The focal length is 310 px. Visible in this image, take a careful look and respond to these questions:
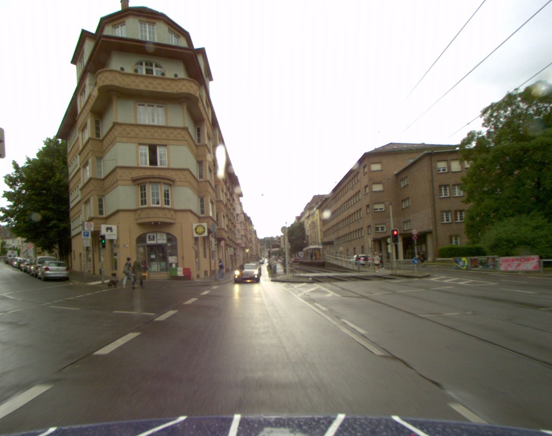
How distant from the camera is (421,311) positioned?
29.1 ft

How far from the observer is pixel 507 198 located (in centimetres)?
2805

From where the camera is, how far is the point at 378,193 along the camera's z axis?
53.1 m

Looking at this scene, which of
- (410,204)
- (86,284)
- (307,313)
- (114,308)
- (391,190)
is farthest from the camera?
(391,190)

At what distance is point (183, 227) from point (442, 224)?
3516 centimetres

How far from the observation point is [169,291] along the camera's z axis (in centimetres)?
1498

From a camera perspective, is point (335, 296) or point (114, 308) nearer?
point (114, 308)

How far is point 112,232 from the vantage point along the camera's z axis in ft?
67.8

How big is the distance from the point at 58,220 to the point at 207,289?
26.5 metres

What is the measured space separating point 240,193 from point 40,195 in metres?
47.4

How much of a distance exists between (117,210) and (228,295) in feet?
43.0

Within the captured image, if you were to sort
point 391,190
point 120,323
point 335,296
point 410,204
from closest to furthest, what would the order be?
point 120,323
point 335,296
point 410,204
point 391,190

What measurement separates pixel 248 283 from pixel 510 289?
13786mm

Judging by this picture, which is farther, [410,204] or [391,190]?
[391,190]

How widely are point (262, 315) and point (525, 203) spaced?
27276mm

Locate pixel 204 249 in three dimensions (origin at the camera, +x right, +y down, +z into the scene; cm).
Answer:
(-674, 286, 2743)

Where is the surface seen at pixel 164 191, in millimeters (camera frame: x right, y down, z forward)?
(-8320, -1890, 22088)

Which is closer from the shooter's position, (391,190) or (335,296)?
(335,296)

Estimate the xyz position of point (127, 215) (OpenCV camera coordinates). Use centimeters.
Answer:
(-1089, -15, 2133)

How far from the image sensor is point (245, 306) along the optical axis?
398 inches

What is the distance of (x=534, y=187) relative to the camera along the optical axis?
27703mm

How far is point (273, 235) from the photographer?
49238 millimetres

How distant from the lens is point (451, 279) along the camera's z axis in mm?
17260
